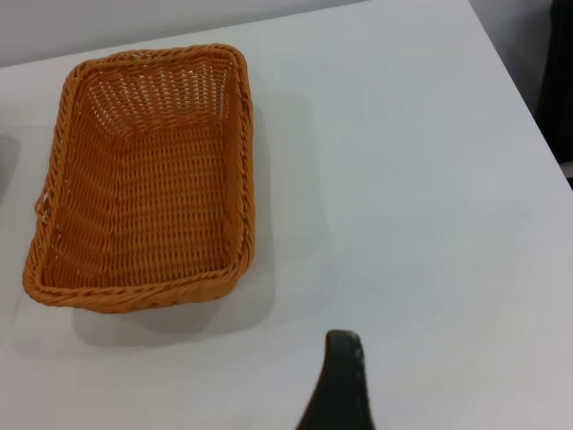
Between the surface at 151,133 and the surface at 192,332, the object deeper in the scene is the surface at 151,133.
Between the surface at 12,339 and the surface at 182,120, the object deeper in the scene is the surface at 182,120.
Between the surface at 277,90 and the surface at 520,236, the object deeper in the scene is the surface at 277,90.
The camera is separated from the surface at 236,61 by 58 cm.
